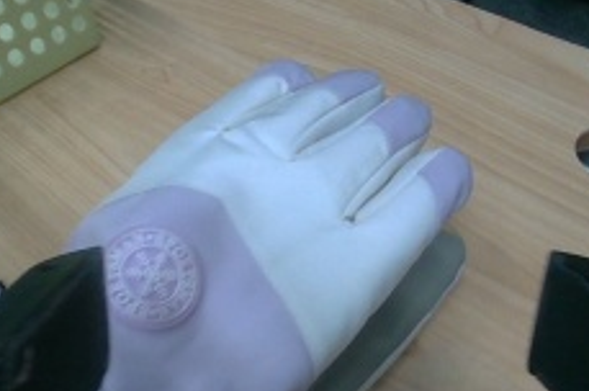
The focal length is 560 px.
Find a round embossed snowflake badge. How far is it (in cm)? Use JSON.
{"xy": [153, 271], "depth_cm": 15.7}
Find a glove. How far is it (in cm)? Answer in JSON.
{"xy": [263, 232], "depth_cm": 17.1}
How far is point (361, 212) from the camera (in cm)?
17.8
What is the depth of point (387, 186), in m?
0.188
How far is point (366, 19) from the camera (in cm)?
37.3
